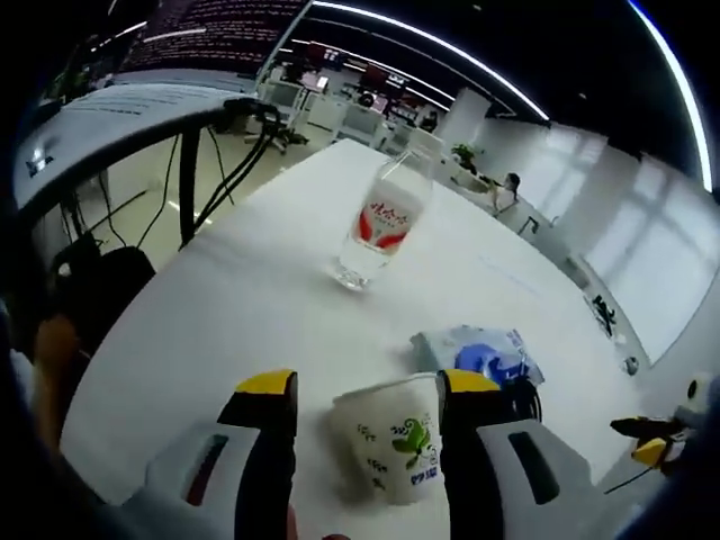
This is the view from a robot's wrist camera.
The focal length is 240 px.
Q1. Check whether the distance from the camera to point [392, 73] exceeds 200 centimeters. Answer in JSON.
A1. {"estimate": true}

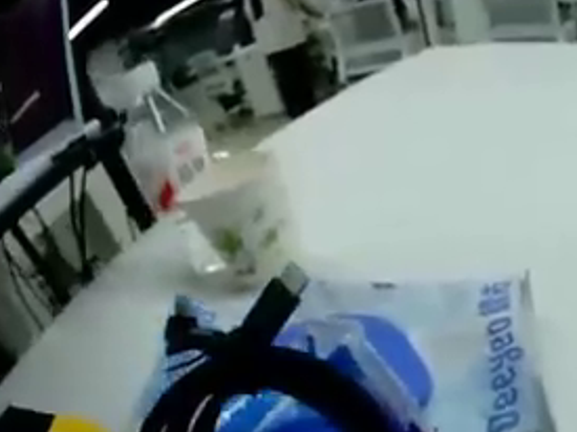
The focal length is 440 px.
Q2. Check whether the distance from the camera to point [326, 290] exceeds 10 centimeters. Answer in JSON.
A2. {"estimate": true}

